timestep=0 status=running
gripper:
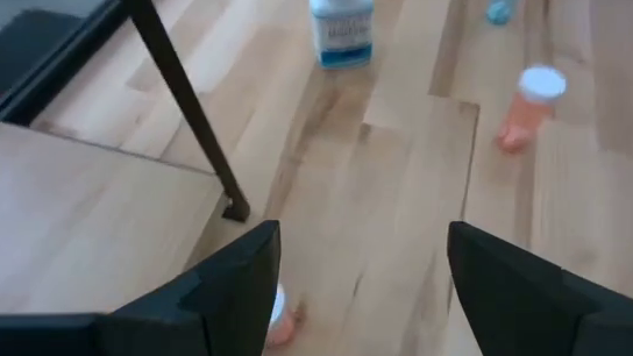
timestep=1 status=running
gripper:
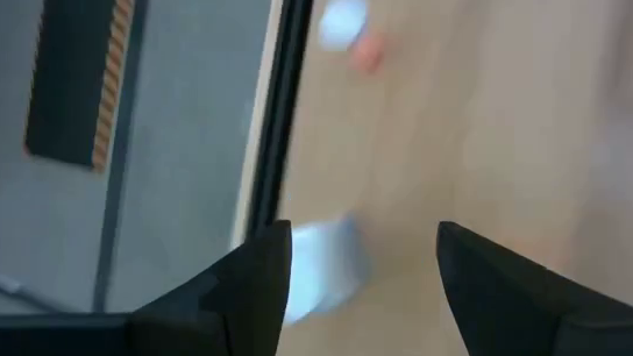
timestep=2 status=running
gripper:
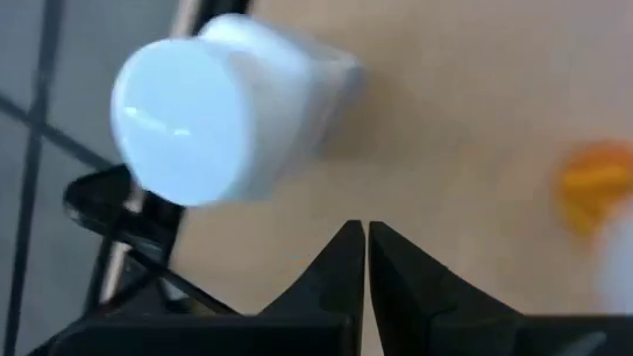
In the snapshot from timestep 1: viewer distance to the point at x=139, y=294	54 inches
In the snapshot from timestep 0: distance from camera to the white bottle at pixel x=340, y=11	11 inches
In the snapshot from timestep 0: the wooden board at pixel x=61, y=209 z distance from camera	9 inches
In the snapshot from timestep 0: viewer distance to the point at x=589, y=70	12 inches
